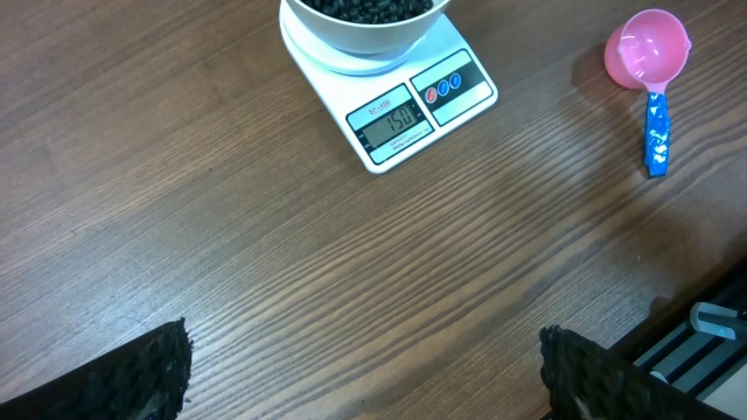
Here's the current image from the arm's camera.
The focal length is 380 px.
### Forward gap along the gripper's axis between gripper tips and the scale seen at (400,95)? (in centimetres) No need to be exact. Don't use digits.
thirty centimetres

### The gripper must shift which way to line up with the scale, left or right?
right

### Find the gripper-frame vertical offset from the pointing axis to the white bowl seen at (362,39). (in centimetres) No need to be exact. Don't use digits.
up by six centimetres

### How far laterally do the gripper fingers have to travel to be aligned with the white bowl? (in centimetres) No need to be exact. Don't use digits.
left by one centimetre

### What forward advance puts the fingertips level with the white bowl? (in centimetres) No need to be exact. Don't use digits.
twenty-five centimetres

